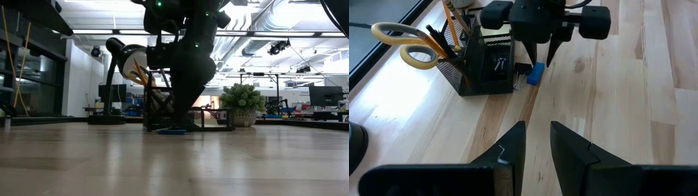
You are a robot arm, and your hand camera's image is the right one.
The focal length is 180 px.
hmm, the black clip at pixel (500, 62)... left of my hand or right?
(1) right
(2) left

(2) left

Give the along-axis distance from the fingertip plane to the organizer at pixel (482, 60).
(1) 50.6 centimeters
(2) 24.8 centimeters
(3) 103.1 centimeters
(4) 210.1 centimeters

(2) 24.8 centimeters

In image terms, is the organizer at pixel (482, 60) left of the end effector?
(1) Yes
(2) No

(1) Yes

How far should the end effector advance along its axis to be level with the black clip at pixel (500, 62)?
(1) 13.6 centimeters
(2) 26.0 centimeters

(2) 26.0 centimeters

